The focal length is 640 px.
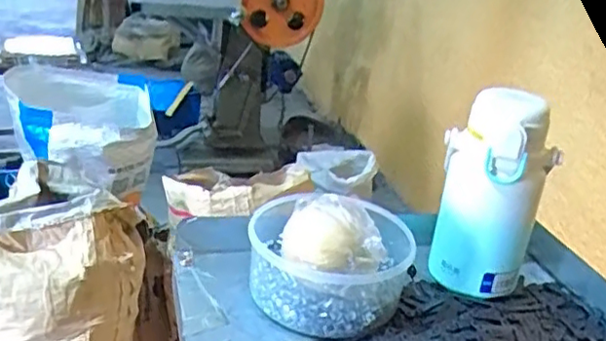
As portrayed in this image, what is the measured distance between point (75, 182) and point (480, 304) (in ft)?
3.549

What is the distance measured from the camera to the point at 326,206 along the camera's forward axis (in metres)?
0.560

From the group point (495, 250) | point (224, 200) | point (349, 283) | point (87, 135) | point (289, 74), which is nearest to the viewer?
point (349, 283)

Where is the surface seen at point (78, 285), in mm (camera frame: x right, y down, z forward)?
(-408, 210, 1169)

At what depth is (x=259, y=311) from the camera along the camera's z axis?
1.907ft

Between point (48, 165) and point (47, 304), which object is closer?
point (47, 304)

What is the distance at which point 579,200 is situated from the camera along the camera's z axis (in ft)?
5.844

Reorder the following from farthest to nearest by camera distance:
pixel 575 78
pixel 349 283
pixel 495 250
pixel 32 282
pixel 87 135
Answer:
pixel 575 78 → pixel 87 135 → pixel 32 282 → pixel 495 250 → pixel 349 283

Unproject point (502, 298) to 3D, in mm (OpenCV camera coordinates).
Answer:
(195, 125, 628)

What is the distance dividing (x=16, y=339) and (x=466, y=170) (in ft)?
3.053

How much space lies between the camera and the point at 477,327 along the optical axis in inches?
22.15

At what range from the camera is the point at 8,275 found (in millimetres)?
1172

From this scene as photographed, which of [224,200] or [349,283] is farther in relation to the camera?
[224,200]

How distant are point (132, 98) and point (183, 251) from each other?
1272mm

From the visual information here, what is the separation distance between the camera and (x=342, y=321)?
1.806 ft

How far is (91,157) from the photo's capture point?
153.4 cm

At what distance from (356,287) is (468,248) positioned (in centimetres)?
14.2

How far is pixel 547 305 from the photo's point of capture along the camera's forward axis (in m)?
0.628

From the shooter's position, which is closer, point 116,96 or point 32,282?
point 32,282

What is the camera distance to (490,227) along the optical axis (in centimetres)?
60.7

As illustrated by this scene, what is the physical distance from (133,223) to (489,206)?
0.980 metres

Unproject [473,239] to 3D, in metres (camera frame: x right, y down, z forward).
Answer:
(0.164, 0.066, 0.619)

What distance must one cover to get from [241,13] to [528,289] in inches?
92.85
